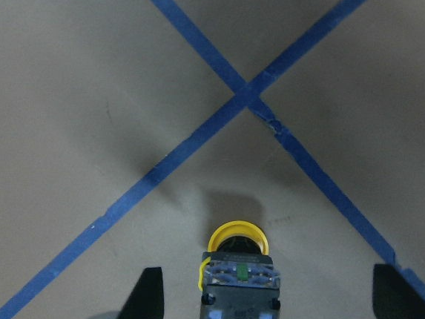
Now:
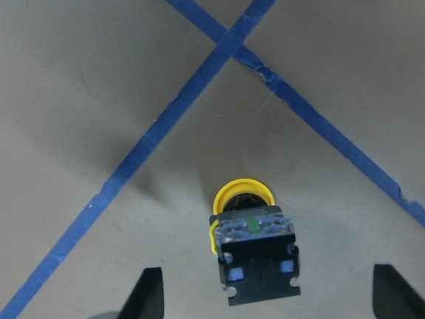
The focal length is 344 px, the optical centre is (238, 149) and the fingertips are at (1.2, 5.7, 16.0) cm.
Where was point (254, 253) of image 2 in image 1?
[237, 300]
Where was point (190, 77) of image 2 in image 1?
[205, 120]
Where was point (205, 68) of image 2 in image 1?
[220, 114]
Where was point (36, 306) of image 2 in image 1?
[26, 315]
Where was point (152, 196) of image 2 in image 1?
[151, 226]
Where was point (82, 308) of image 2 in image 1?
out of view
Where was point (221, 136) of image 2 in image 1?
[226, 177]
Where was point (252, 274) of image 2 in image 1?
out of view
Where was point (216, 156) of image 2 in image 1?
[219, 196]
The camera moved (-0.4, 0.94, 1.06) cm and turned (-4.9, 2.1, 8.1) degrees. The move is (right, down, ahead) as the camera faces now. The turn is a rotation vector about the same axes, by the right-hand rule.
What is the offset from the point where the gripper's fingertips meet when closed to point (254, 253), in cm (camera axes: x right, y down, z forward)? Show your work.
Same point in image 1: (237, 300)
Lens distortion: small
Without the rotation = (237, 300) rotated by (4.9, -2.1, -8.1) degrees = (243, 266)
Parallax in y = 266 - 253 = 13 px
Pixels from centre = 266 - 149 = 117 px
Depth = (focal length * move down - pixels from centre * move ahead) / parallax = (344 * 0.94 - 117 * 1.06) / 13 = (323.36 - 124.02) / 13 = 199.34 / 13 = 15.3 cm
Right of the camera = (x - centre x) * depth / focal length = (254 - 238) * 15.3 / 344 = 0.7 cm
Down from the camera = (y - centre y) * depth / focal length = (253 - 149) * 15.3 / 344 = 4.6 cm
From the fingertips = (right, down, depth) - fingertips = (0.7, 4.6, 15.3) - (1.2, 5.7, 16.0) = (-0.5, -1.1, -0.7) cm
Between the fingers? maybe
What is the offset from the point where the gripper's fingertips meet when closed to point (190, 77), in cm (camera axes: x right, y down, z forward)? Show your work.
Same point in image 1: (205, 120)
Lens distortion: small
Without the rotation = (205, 120) rotated by (4.9, -2.1, -8.1) degrees = (186, 96)
Parallax in y = 96 - 77 = 19 px
Pixels from centre = 96 - 149 = -53 px
Depth = (focal length * move down - pixels from centre * move ahead) / parallax = (344 * 0.94 - (-53) * 1.06) / 19 = (323.36 - (-56.18)) / 19 = 379.54 / 19 = 20.0 cm
Right of the camera = (x - centre x) * depth / focal length = (190 - 238) * 20.0 / 344 = -2.8 cm
Down from the camera = (y - centre y) * depth / focal length = (77 - 149) * 20.0 / 344 = -4.2 cm
From the fingertips = (right, down, depth) - fingertips = (-2.8, -4.2, 20.0) - (1.2, 5.7, 16.0) = (-4.0, -9.9, 4.0) cm
Between the fingers? no
